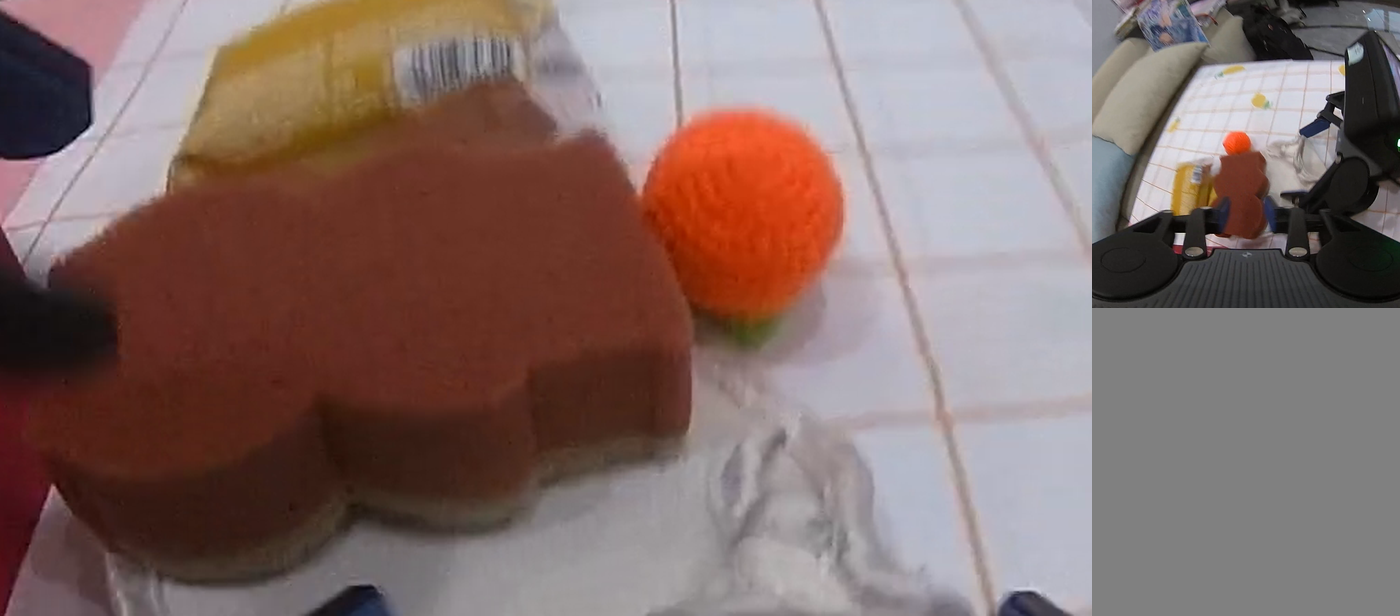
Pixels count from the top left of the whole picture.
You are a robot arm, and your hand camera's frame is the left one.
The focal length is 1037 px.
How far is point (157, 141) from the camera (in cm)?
30.0
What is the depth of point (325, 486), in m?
0.146
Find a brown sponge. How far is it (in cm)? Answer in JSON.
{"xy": [383, 337], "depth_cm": 14.3}
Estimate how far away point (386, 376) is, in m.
0.140
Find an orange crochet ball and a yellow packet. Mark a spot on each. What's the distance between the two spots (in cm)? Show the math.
Orange crochet ball: pixel (743, 213), depth ≈ 20.0 cm
Yellow packet: pixel (355, 75), depth ≈ 23.3 cm
Offset across the image ≈ 9.9 cm
Depth offset = 23.3 - 20.0 = 3.3 cm
Total distance = √(offset across the image² + depth offset²) = √(9.9² + 3.3²) = 10.4 cm
